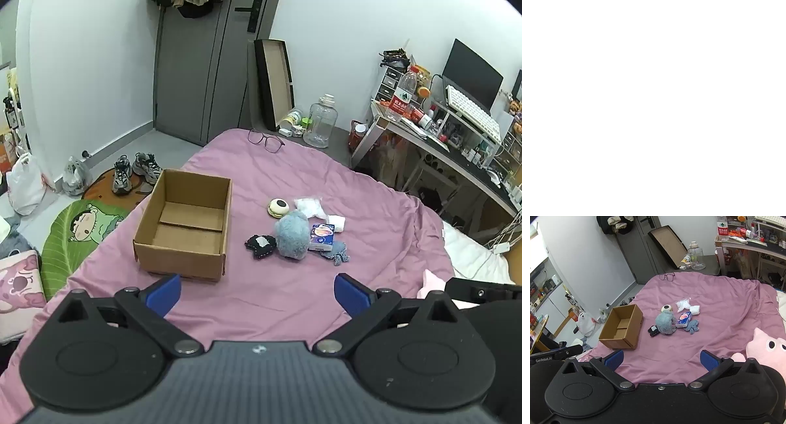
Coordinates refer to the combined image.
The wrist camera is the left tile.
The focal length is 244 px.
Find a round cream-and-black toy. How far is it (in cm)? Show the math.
Position in the image: (278, 207)
Endpoints: (270, 216), (285, 201)
Size in pixels = sqrt((285 - 270)^2 + (216 - 201)^2) = 21 px
Real size ≈ 5.4 cm
Distance from the camera = focal length * real size / size in pixels = 244 * 5.4 / 21 = 62.7 cm
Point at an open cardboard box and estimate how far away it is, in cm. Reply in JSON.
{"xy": [183, 224], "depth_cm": 51.9}
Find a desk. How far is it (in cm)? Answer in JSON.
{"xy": [460, 161], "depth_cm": 71.3}
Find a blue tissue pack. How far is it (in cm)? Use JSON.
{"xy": [321, 238], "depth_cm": 53.1}
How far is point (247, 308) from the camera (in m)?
0.426
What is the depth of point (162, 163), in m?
1.462
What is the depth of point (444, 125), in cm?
79.2
